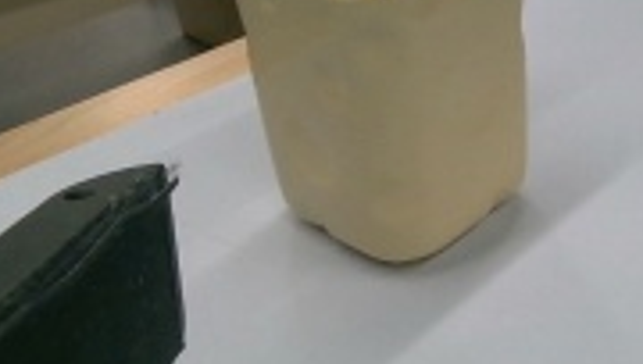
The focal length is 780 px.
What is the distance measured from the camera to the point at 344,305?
11.14 inches

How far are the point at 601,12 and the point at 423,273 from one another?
0.885 ft

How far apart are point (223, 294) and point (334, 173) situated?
0.063 m

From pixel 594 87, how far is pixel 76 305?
14.14 inches

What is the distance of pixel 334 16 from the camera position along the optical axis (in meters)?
0.239

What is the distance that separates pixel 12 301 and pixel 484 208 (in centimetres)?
24.6

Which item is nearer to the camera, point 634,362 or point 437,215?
point 634,362

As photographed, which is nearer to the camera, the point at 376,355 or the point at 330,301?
the point at 376,355

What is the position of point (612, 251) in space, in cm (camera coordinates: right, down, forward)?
(11.0, 2.7, 28.1)

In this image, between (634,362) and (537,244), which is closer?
(634,362)

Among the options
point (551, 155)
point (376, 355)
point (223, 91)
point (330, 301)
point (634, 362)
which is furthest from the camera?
point (223, 91)

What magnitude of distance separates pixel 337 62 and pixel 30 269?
0.184 metres

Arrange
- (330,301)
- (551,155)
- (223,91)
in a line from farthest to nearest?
1. (223,91)
2. (551,155)
3. (330,301)

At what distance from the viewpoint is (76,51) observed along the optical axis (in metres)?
2.243

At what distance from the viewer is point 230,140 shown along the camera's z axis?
0.397 meters

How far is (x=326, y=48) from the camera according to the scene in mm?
249

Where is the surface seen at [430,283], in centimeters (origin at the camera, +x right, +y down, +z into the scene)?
(4.1, 3.7, 28.4)

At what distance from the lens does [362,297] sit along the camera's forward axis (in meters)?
0.285

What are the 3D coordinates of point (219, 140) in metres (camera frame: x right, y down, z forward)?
(-0.048, -0.021, 0.398)

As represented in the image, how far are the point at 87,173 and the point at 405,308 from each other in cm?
18.6

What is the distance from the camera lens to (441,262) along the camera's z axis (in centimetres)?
29.3

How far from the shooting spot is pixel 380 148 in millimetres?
260

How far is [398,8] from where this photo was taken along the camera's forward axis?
23.1 cm
